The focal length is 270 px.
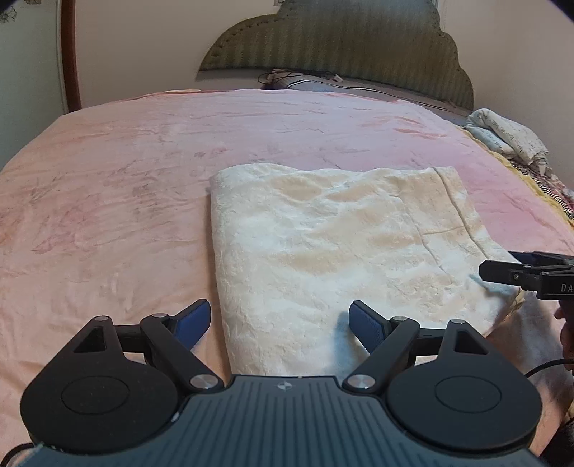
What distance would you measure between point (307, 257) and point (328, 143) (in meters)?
0.301

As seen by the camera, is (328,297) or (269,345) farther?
(328,297)

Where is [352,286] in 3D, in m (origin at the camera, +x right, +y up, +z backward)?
(0.048, -0.030, -0.180)

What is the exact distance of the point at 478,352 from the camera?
0.067 meters

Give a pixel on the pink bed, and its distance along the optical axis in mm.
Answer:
(107, 200), 252 mm

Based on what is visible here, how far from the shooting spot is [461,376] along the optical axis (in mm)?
55

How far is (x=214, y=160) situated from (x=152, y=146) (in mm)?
117

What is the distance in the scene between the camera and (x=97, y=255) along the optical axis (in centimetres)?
19.2

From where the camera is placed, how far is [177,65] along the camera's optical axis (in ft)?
3.700

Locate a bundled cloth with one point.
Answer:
(509, 138)

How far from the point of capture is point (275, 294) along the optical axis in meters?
0.167

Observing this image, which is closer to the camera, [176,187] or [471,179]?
[176,187]

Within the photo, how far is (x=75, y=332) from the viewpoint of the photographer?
13.7 cm

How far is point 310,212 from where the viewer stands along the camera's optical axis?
0.215 meters

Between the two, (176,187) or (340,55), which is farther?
(340,55)

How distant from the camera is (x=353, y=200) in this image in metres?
0.237

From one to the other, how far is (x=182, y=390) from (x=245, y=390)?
1.9 centimetres

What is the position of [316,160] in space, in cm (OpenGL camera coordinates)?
(4.9, 12.0, -37.8)

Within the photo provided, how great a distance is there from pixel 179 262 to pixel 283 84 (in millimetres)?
1166
